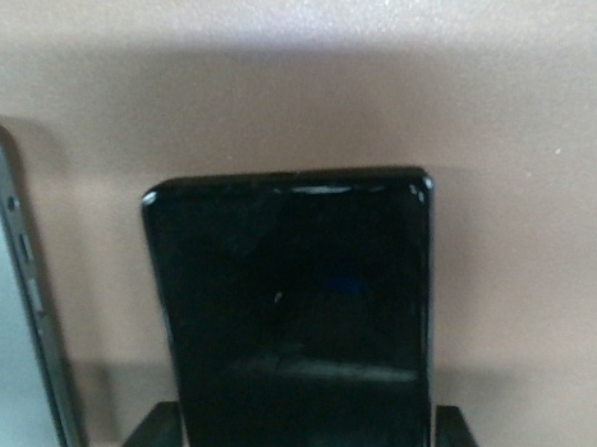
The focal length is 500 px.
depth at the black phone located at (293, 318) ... 4.8 inches
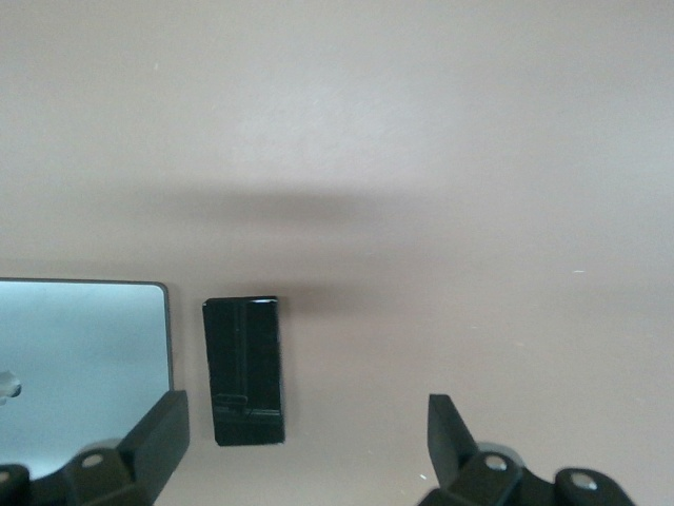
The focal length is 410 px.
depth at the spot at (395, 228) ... 15.6 inches
